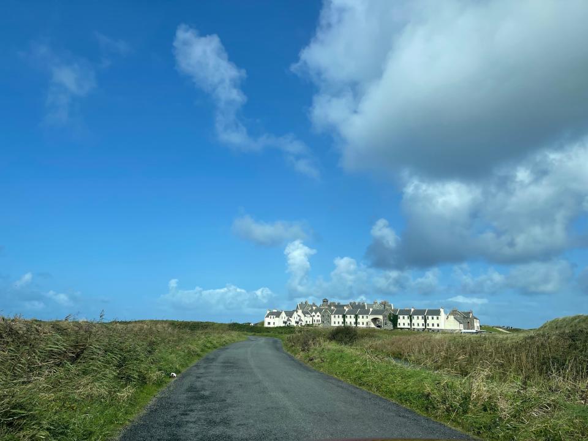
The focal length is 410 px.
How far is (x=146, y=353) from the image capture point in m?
20.4

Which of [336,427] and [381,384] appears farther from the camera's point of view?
[381,384]

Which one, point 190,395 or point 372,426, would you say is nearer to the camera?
point 372,426

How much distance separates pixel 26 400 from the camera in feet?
27.4

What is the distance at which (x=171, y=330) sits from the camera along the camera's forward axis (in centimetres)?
3688

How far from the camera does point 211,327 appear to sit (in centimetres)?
7444

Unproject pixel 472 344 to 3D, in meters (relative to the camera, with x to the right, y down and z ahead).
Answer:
(10.69, 7.43, 24.55)

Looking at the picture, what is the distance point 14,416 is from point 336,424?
6.72m

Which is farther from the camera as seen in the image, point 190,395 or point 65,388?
point 190,395

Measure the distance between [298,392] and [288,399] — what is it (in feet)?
4.87

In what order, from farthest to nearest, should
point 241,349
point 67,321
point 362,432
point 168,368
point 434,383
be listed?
point 241,349 > point 168,368 > point 67,321 > point 434,383 > point 362,432

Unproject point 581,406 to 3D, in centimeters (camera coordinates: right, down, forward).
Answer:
(733, 474, 1045)

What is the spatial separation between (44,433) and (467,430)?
922cm

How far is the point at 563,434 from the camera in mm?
8406

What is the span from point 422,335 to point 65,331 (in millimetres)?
36457

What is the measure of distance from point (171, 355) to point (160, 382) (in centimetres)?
711

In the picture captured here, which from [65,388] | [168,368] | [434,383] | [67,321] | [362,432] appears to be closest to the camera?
[362,432]

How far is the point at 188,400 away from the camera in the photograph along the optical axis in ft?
42.4

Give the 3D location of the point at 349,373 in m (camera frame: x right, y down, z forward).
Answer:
(2.60, 7.20, 19.23)

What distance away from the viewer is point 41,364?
39.8 feet

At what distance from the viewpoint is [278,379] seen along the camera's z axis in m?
18.2

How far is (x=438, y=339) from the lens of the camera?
3456 cm

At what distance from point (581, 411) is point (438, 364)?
40.4ft
